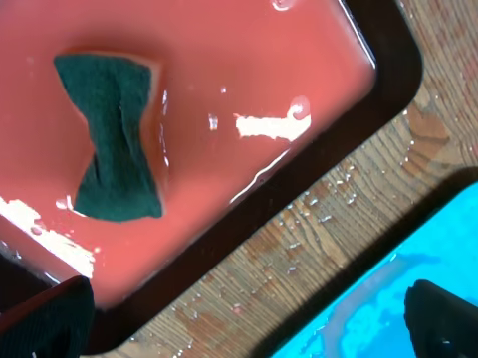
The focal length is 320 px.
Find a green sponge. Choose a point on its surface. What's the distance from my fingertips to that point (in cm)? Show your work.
Where the fingertips would meet: pixel (246, 294), depth ≈ 9.5 cm
Green sponge: pixel (115, 139), depth ≈ 16.7 cm
Ahead = object depth − fingertip depth = 16.7 − 9.5 = 7.2 cm
Right of the fingertips ≈ -6.9 cm
Down from the fingertips ≈ -5.5 cm
Total distance = √(ahead² + right² + down²) = √(7.2² + (-6.9)² + (-5.5)²) = 11.4 cm
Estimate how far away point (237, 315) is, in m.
0.264
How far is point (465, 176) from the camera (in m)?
0.269
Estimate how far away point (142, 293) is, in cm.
22.1
